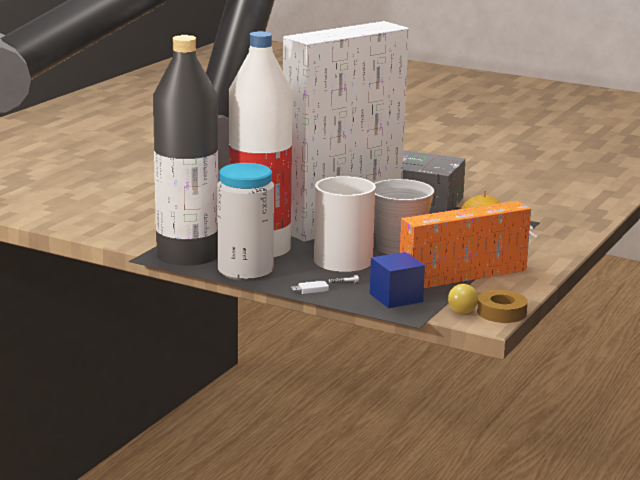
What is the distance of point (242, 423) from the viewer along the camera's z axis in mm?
3325

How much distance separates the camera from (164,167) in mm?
1898

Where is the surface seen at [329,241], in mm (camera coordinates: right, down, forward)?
(13, 2, 1922)

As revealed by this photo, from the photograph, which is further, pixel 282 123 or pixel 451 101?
pixel 451 101

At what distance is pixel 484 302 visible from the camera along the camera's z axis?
5.887 feet

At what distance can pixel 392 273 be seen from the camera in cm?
179.9

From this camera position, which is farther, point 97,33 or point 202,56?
point 202,56

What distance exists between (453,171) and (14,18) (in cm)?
94.8

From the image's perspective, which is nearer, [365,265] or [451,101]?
[365,265]

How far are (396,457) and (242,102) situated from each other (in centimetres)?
148.6

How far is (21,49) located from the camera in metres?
1.88

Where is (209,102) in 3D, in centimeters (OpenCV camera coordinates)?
(-14.8, -18.5, 187.4)

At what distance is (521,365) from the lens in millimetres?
3650

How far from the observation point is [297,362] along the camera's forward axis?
364.1 cm

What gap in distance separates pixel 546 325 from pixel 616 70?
0.86 metres

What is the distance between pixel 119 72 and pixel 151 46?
12.3cm

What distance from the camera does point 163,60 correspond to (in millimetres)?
3063
